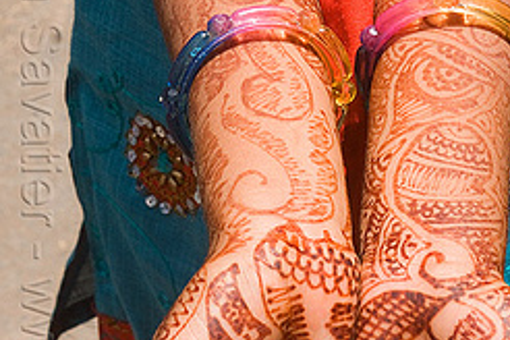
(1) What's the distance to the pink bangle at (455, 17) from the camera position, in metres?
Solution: Approximately 0.693 metres
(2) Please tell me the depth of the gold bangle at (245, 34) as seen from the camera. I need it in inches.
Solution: Approximately 26.7 inches
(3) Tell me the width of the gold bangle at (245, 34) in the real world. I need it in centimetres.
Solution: Approximately 6.8 centimetres
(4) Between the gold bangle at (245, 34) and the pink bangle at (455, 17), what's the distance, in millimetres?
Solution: Approximately 83 millimetres
